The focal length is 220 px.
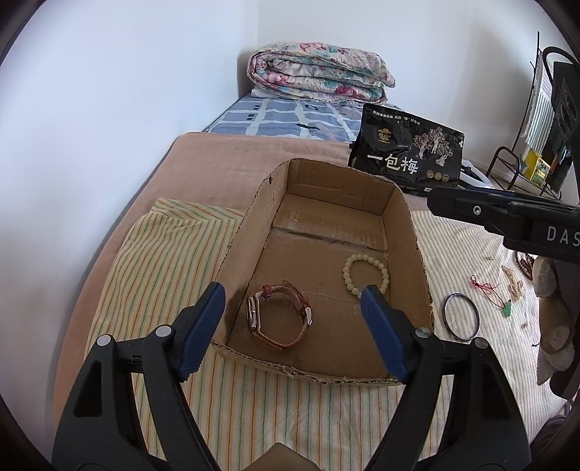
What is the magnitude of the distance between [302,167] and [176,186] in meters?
0.214

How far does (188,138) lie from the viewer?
45.8 cm

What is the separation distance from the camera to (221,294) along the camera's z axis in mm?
104

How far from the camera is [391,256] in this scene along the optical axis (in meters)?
0.258

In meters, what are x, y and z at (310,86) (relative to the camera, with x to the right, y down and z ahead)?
(0.098, -0.688, 0.922)

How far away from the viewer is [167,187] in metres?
0.337

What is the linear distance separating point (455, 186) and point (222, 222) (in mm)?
450

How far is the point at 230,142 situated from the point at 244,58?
0.838 m

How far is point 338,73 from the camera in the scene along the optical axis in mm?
880

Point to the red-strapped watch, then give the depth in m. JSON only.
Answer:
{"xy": [279, 315], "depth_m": 0.199}

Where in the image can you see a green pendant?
(489, 294)

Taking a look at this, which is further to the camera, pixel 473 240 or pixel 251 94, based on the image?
pixel 251 94

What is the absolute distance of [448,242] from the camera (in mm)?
302

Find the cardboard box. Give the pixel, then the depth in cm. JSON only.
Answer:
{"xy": [400, 235], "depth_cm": 24.8}

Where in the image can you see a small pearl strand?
(512, 279)

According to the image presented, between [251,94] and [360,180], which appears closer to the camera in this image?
[360,180]

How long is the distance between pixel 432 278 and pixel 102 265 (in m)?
0.438

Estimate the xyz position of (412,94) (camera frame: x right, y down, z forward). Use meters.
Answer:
(0.924, -1.017, 1.281)

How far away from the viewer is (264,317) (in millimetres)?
196

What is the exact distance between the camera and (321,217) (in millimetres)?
307

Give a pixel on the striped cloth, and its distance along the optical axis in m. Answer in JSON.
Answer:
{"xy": [163, 261], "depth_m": 0.231}

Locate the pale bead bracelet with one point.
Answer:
[365,272]

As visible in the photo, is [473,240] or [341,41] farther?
[341,41]
